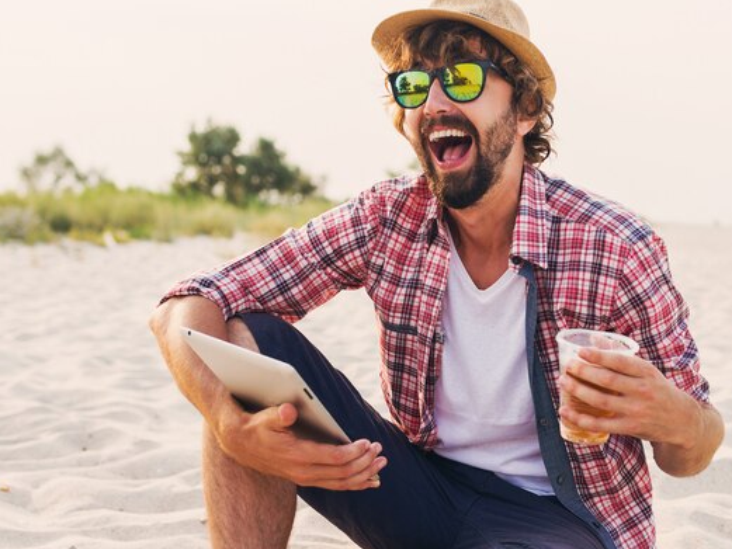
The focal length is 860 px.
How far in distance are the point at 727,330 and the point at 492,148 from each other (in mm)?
4363

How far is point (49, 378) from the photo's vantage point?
4649mm

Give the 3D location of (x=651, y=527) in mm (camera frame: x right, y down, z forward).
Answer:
(738, 654, 2206)

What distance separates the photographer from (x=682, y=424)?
6.22ft

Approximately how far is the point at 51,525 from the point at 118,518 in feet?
0.69

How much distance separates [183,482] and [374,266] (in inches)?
51.0

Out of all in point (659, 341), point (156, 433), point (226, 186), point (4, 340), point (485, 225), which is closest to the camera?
point (659, 341)

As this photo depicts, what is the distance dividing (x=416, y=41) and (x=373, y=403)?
218 cm

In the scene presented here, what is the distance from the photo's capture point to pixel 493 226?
2498 millimetres

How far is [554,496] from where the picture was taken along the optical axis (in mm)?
2240

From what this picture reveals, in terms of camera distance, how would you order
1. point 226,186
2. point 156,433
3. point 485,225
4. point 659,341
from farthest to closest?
point 226,186, point 156,433, point 485,225, point 659,341

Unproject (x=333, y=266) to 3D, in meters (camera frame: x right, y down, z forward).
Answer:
(-0.10, -0.03, 2.59)

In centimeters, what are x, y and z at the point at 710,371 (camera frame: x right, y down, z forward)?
(199, 56, 492)

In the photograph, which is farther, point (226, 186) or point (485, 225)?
point (226, 186)

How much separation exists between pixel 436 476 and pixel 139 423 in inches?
80.3

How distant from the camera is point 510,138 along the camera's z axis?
2524 millimetres

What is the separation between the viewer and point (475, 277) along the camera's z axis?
2.43 meters

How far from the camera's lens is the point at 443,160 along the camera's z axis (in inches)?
98.9

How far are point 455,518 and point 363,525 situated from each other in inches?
9.6

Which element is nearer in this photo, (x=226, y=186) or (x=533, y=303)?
(x=533, y=303)

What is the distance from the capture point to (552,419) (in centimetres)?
215

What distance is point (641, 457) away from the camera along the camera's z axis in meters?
2.20

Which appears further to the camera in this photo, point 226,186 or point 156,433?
point 226,186
